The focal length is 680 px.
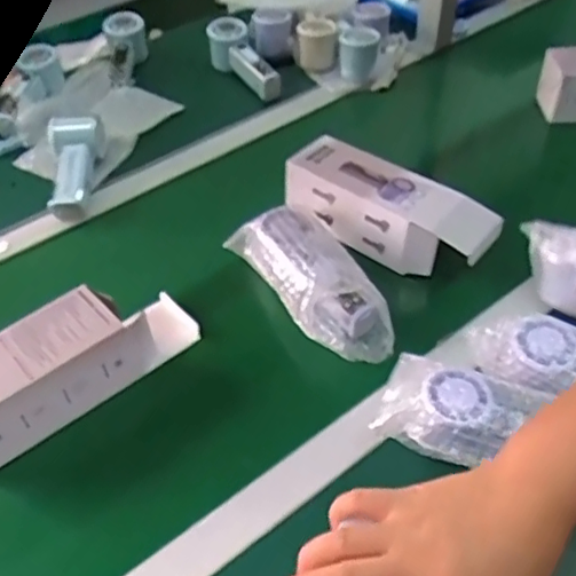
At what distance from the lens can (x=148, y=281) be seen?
0.903 metres

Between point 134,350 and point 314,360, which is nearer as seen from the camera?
point 134,350

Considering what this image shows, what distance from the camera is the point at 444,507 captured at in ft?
1.117

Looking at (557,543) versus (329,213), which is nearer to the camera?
(557,543)

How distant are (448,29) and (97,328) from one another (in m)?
0.764

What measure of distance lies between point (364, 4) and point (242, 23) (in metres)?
0.201

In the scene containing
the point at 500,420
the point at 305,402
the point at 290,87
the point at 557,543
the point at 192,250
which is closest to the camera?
the point at 557,543

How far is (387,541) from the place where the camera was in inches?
13.26

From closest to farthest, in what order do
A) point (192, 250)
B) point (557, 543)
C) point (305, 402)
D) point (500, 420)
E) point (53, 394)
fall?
point (557, 543), point (500, 420), point (53, 394), point (305, 402), point (192, 250)

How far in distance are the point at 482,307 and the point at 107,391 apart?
395 millimetres

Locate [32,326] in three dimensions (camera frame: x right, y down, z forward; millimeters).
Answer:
(-228, 35, 605)

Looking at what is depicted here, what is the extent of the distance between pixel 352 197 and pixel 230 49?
0.418 metres

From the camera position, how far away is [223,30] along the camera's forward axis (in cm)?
102.0

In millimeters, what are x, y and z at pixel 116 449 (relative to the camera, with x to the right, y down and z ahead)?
(-158, 149, 623)

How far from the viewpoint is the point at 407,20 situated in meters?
1.143

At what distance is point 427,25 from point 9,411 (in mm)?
842

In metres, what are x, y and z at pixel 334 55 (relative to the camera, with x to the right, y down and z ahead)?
(0.070, -0.347, 1.023)

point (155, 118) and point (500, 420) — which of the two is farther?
point (155, 118)

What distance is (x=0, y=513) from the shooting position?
555 millimetres

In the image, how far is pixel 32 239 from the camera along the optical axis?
31.19 inches

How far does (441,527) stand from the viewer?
1.101 ft

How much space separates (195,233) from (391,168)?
308 mm

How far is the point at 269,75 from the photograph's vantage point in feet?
3.227
